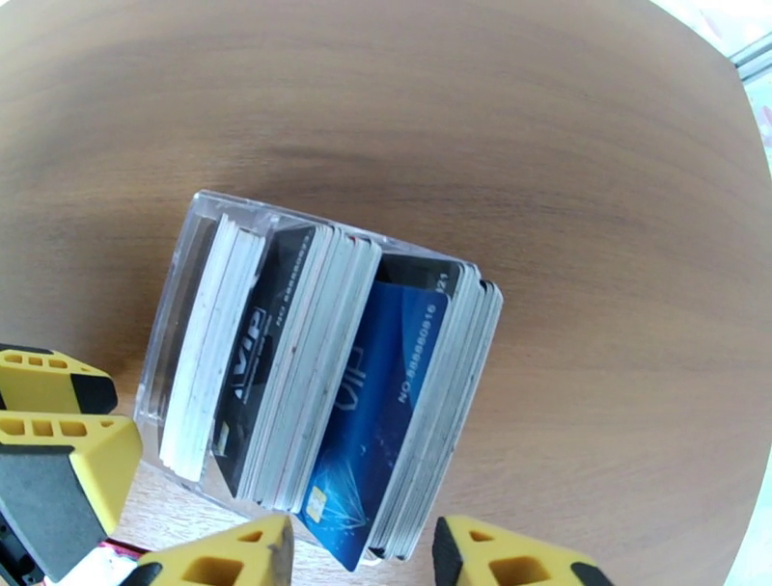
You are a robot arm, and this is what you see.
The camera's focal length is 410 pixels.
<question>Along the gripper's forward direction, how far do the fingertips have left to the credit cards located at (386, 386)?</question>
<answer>about 3.3 cm</answer>
